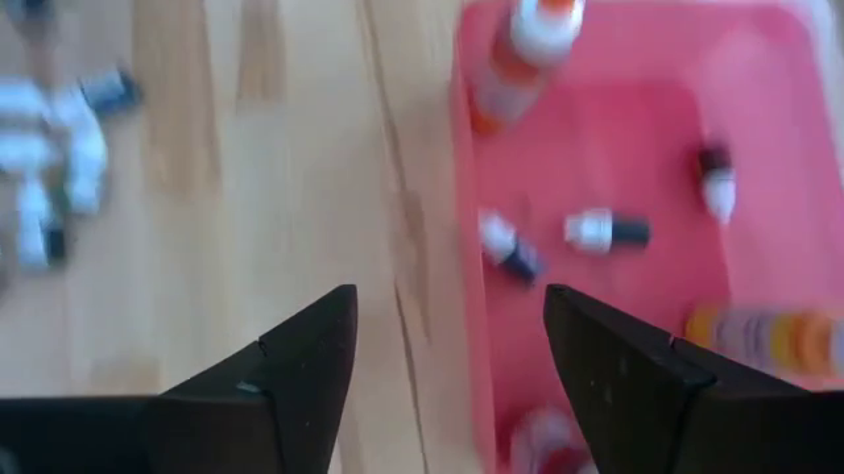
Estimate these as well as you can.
Question: fingertips past the orange-bodied white-capped bottle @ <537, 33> after moving the gripper 2 inches forward? (yes/no)
Answer: no

Question: The orange-bodied white-capped bottle is where the red tray @ <683, 71> has to end up. Which way does it move, left or right?
Answer: left

Question: Approaching the orange-bodied white-capped bottle: gripper down or up in the image?
Answer: up

Question: Depth from the camera, the red tray @ <683, 71> as reference: is the orange-bodied white-capped bottle farther or closer?
Answer: closer

